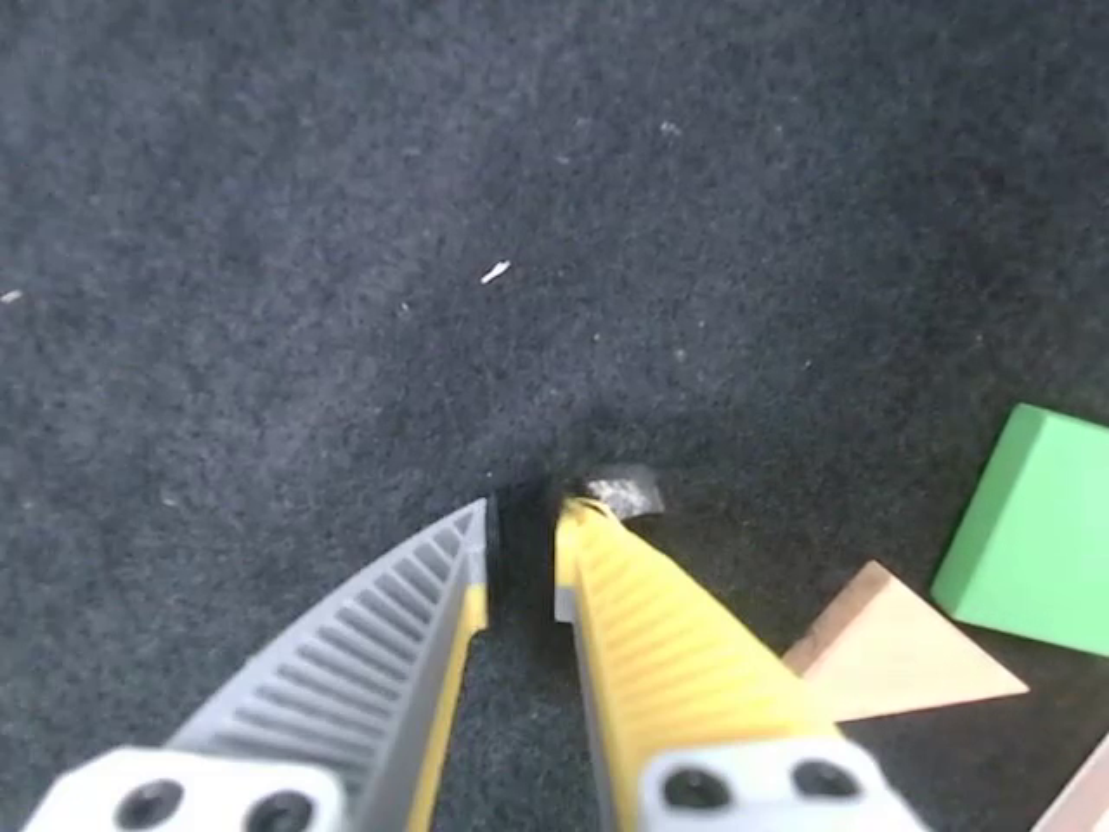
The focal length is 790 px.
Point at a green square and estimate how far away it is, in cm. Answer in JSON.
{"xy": [1033, 529], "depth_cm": 12.2}
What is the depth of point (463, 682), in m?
0.13
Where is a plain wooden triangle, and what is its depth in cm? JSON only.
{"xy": [893, 650], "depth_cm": 12.8}
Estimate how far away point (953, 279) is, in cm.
11.9
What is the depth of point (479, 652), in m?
0.13
